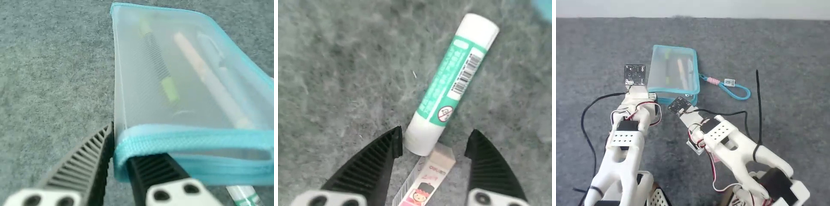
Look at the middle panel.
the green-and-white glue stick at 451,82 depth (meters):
0.105
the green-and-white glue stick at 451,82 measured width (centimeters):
2.0
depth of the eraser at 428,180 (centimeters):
12.4
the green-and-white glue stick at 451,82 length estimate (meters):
0.084
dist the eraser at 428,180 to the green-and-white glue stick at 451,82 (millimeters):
65
